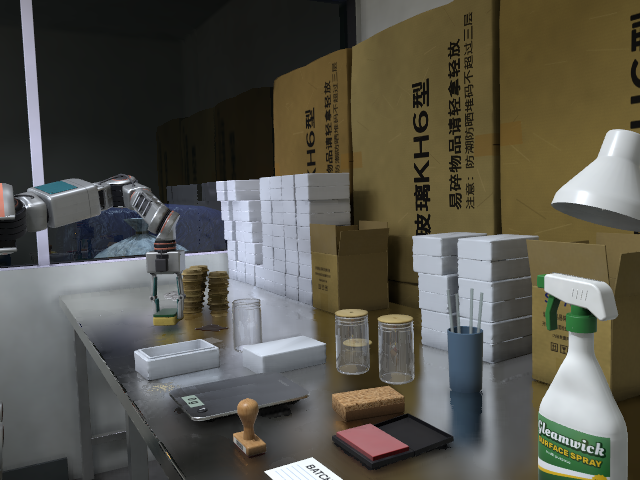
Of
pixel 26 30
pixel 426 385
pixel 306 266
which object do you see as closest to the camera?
pixel 426 385

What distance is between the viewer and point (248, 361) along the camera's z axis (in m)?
1.279

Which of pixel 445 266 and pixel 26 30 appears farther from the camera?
pixel 26 30

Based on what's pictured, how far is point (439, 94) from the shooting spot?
1722 mm

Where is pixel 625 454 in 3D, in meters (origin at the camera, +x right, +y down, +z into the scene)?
(0.338, 0.237, 0.656)

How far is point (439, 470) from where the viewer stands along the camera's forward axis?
31.33 inches

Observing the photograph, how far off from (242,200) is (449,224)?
42.90 inches

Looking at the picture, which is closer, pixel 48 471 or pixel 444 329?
pixel 444 329

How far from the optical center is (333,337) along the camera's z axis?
153.9 cm

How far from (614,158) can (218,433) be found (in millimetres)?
716

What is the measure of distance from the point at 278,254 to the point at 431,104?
79.3 cm

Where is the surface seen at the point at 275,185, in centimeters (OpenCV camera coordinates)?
(-16.2, -19.9, 216.2)

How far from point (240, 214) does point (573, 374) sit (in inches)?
77.11

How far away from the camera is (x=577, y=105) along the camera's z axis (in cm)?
132.1

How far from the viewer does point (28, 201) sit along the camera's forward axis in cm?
172.2

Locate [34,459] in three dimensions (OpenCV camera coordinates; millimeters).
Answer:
(-1129, 868, 2347)

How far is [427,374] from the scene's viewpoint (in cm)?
120.8

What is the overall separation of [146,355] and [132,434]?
0.262m

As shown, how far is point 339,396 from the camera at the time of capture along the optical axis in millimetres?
1011

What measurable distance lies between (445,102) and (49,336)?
5.746 feet

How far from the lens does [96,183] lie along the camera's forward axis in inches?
74.76

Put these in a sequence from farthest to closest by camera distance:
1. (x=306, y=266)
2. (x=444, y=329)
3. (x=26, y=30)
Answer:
(x=26, y=30) > (x=306, y=266) > (x=444, y=329)

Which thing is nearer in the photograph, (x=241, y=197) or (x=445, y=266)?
(x=445, y=266)
